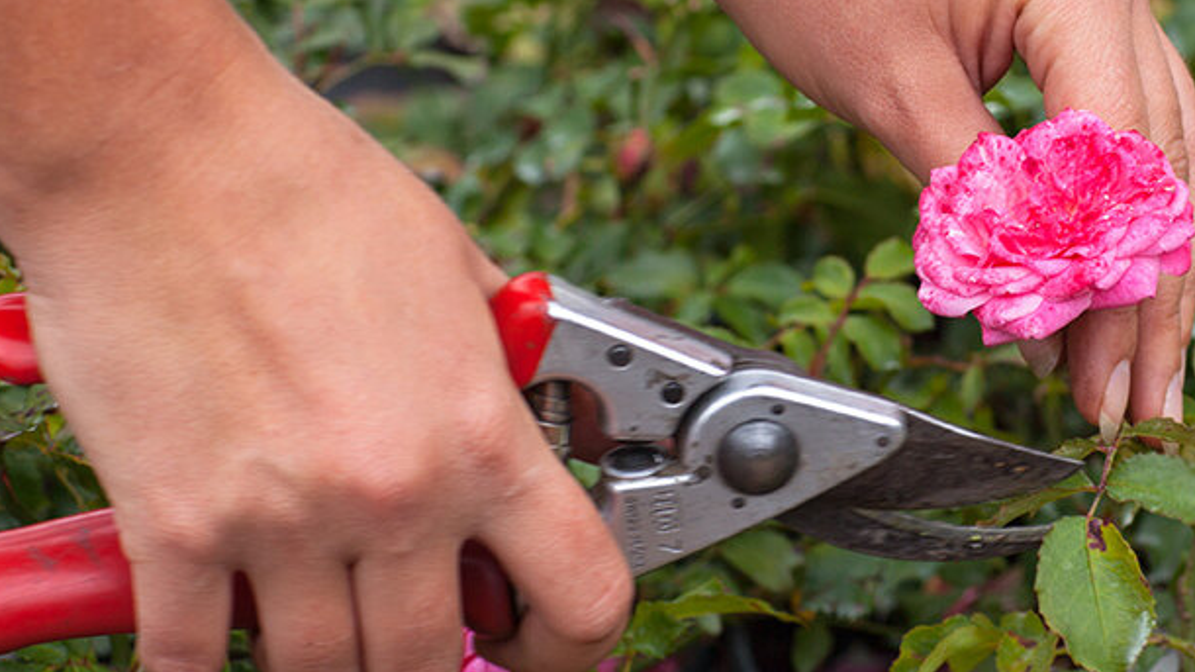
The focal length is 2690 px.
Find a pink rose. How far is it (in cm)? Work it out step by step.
Location: (1051, 226)
Endpoints: (919, 261), (1186, 192)
Apparent span = √((1186 − 919)² + (261 − 192)²) = 276 px
Physical span ≈ 5.0 cm
Depth = focal length × physical span ÷ apparent span = 2690 × 5.0 ÷ 276 = 48.7 cm
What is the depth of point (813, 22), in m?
0.564
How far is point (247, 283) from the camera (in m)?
0.425
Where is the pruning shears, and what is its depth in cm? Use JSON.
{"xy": [651, 471], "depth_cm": 51.4}
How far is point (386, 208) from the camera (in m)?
0.436
